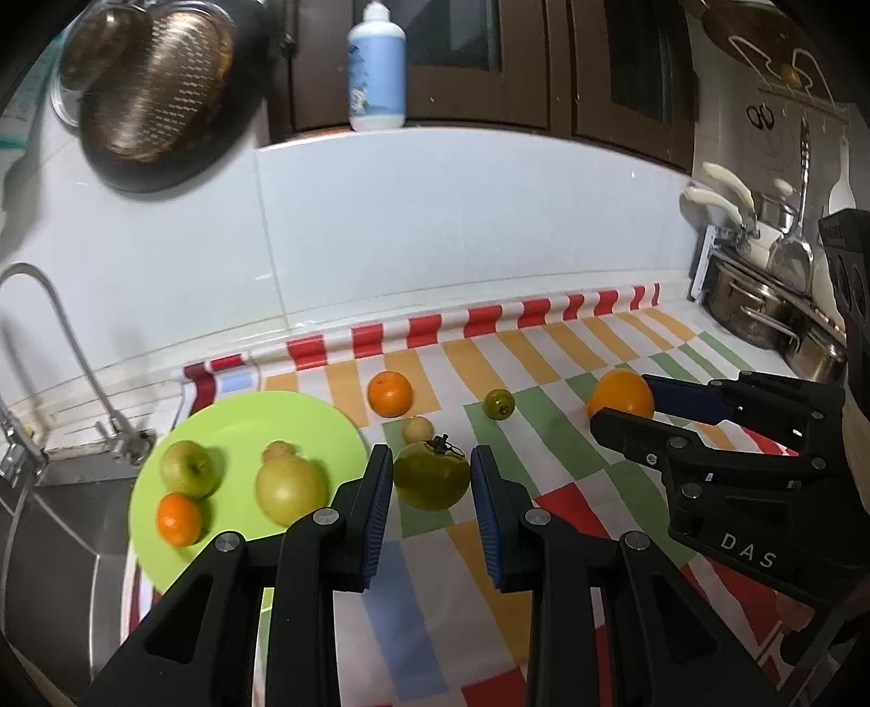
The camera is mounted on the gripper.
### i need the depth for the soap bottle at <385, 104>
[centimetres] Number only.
25.3

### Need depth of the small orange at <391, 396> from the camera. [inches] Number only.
11.3

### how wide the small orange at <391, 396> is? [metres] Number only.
0.040

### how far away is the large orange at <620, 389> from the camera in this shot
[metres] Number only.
0.140

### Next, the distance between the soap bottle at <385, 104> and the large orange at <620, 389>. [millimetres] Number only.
325

